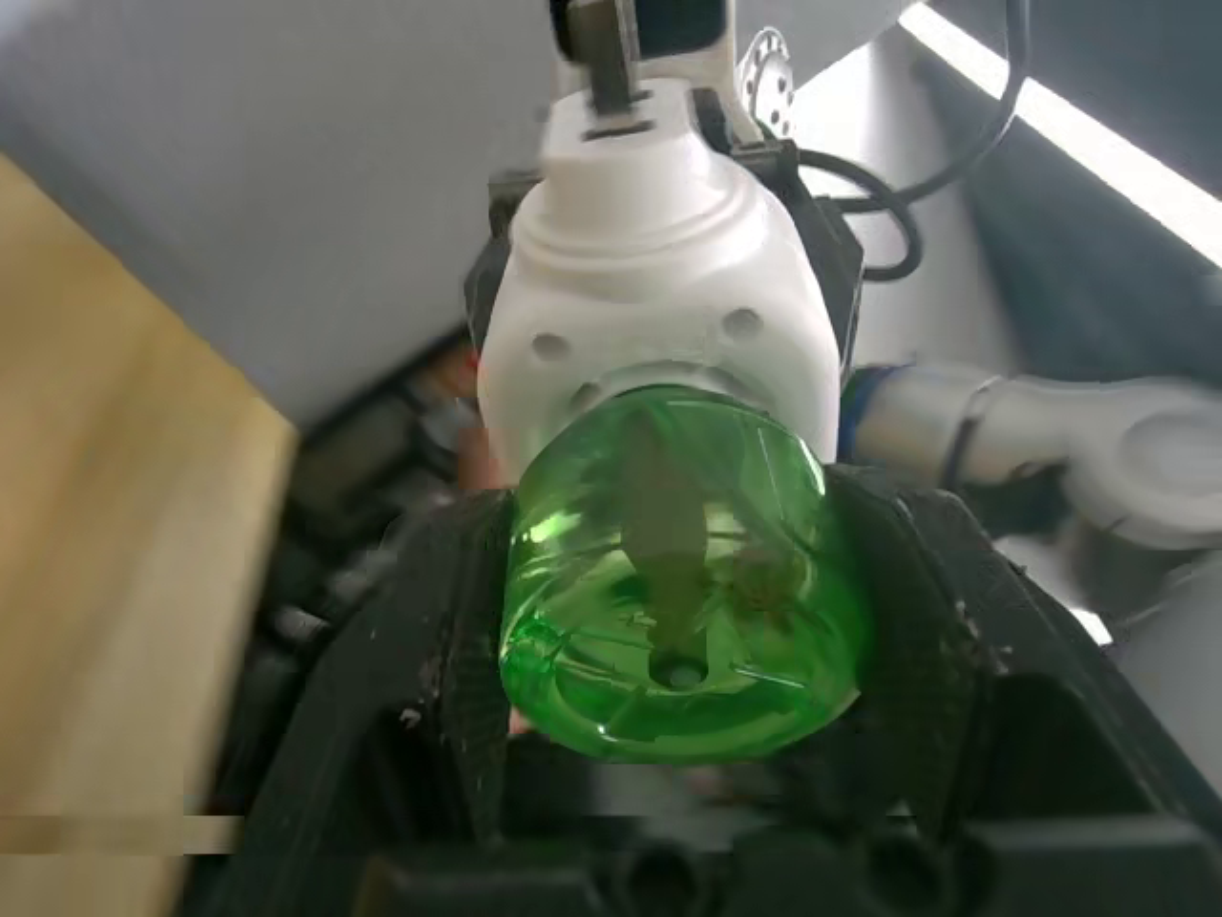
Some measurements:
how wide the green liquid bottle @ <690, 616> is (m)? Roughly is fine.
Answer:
roughly 0.04 m
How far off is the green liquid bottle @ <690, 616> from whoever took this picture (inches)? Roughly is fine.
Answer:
Approximately 3 in.
